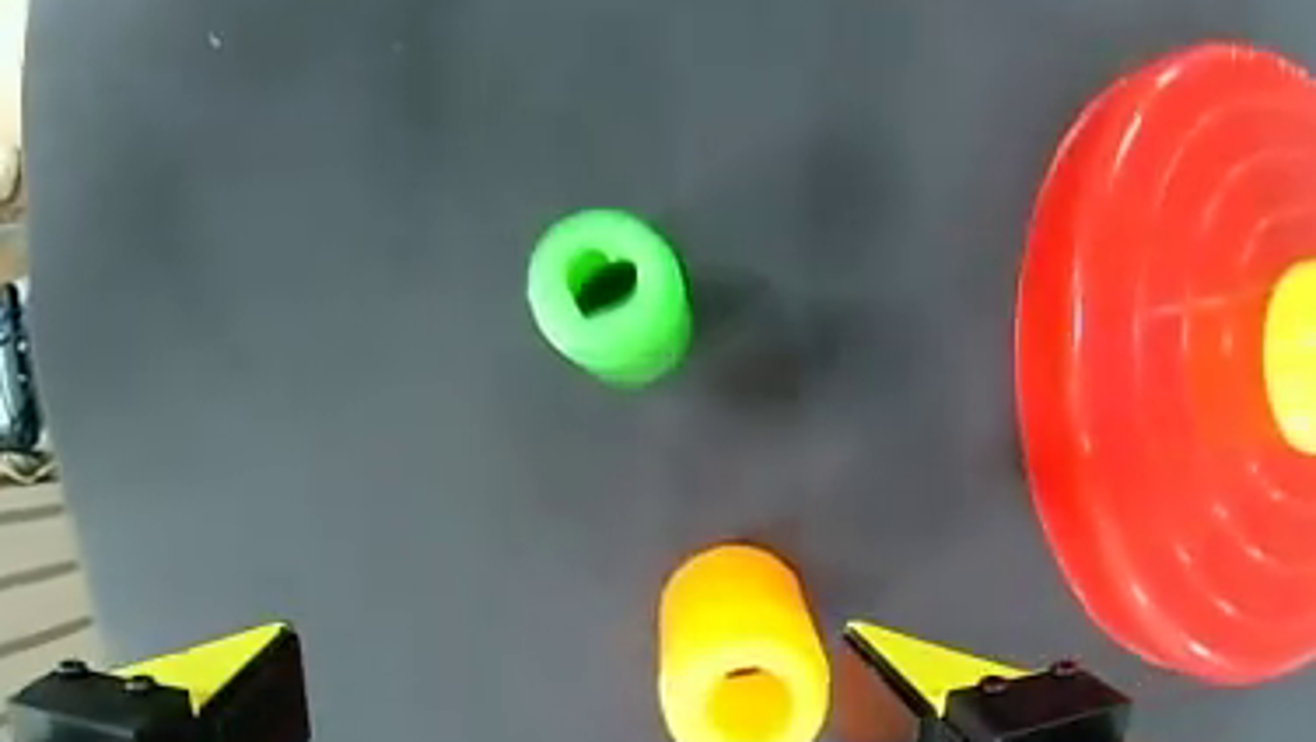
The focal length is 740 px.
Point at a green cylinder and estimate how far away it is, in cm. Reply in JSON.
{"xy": [631, 306], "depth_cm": 10.9}
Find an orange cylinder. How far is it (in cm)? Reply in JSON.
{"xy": [743, 649], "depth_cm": 10.5}
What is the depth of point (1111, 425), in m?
0.124
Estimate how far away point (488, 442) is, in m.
0.164
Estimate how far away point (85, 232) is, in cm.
18.5
